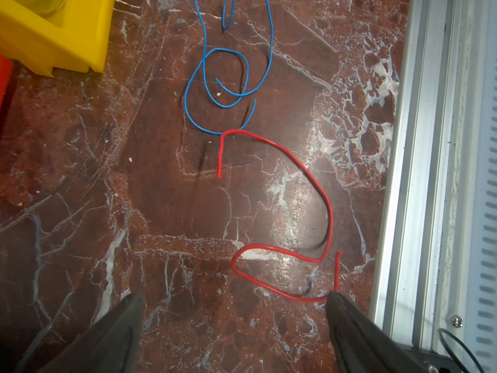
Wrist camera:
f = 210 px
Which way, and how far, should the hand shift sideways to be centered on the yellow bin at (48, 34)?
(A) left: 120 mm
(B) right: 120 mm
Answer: A
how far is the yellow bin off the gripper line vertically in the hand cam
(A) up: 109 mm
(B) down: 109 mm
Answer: A
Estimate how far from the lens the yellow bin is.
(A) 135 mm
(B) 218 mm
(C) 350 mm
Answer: A
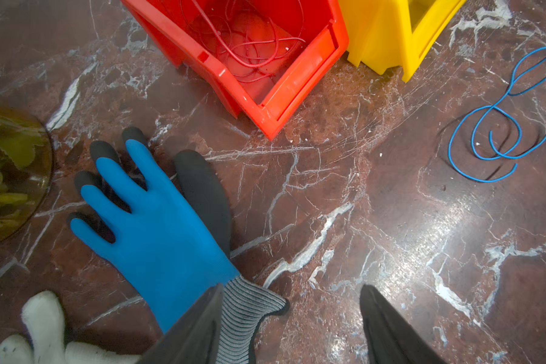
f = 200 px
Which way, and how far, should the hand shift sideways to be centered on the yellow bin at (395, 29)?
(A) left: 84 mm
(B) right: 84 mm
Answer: B
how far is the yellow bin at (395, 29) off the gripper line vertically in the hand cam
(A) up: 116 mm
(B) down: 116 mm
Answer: A
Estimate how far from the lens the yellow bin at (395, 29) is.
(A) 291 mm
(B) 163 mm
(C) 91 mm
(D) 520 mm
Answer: B
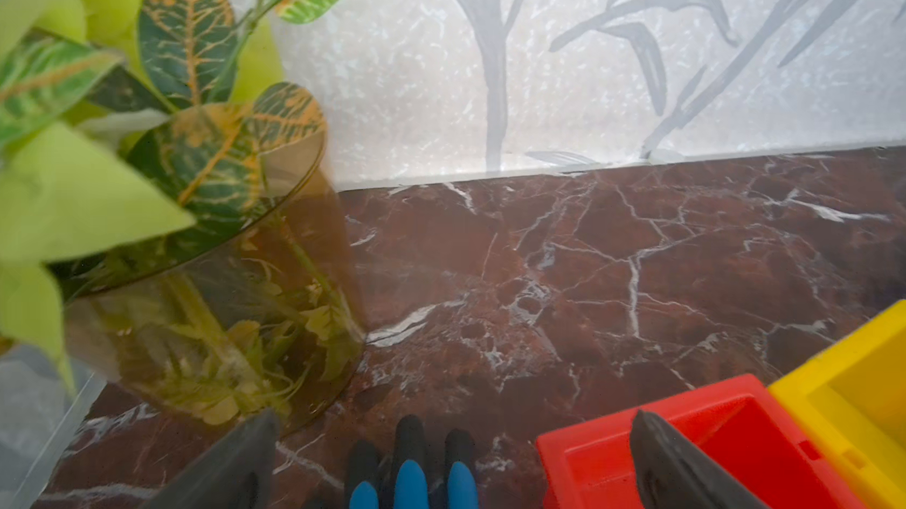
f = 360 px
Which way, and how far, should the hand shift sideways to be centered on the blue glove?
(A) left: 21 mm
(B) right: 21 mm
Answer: A
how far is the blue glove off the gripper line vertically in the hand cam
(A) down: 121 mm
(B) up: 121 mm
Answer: A
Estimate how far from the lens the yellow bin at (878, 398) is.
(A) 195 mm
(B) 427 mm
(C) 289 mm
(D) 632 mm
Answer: A
